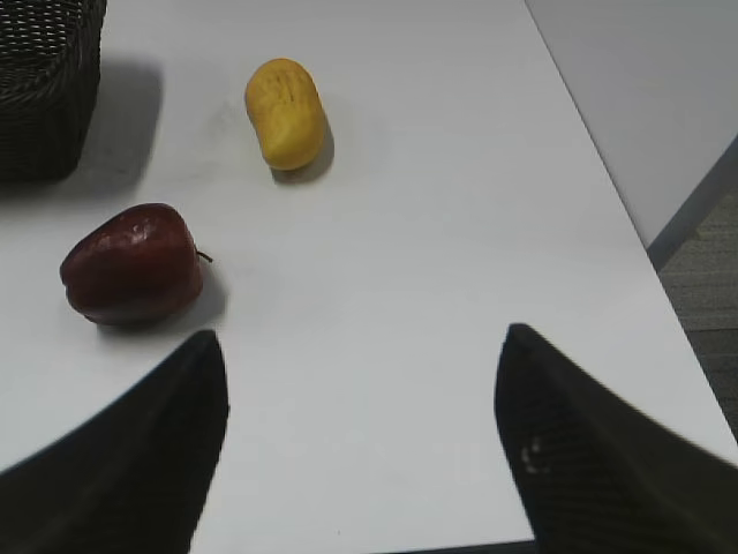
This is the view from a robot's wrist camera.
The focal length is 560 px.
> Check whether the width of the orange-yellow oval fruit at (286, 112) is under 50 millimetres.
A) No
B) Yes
A)
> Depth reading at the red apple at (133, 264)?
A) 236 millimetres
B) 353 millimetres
B)
